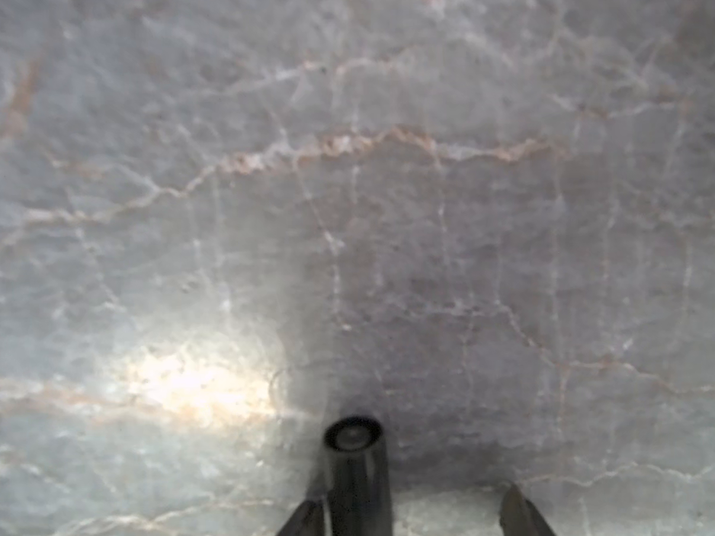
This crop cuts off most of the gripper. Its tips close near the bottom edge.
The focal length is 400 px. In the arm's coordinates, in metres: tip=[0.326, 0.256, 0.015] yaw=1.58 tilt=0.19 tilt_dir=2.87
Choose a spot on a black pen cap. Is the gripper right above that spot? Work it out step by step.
Black pen cap: at (357, 507)
Where the gripper would land: (410, 513)
Offset right in the picture: about -0.012 m
Offset up in the picture: about 0.009 m
Picture right, in the arm's axes = (cos(yaw), sin(yaw)) = (cos(1.58), sin(1.58)) = (-0.009, 1.000)
Picture up, in the arm's axes = (-sin(yaw), cos(yaw)) = (-1.000, -0.009)
Move = offset right * picture right + offset up * picture up = -0.012 * (-0.009, 1.000) + 0.009 * (-1.000, -0.009) = (-0.009, -0.012) m
New position = tip + move = (0.326, 0.256) + (-0.009, -0.012) = (0.317, 0.244) m
Distance to move = sqrt((-0.009)^2 + (-0.012)^2) = 0.015 m
Lined up (within 0.02 m)? 0.015 < 0.02, so yes
